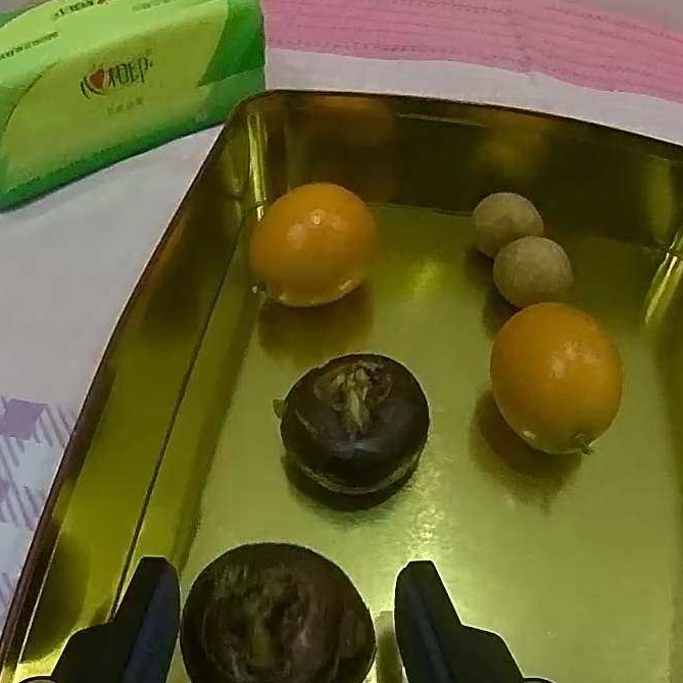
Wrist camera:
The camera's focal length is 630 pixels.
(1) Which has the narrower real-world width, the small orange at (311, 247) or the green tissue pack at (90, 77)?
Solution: small orange
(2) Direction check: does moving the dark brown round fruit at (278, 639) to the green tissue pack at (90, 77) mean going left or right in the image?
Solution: left
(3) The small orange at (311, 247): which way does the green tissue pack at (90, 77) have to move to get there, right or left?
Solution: right
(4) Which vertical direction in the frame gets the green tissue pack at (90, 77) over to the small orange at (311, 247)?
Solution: down
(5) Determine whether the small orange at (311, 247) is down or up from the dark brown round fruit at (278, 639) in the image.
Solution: up
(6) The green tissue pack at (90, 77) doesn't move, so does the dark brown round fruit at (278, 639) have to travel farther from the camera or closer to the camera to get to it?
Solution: farther
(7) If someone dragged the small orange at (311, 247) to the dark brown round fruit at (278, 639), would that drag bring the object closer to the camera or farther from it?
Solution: closer
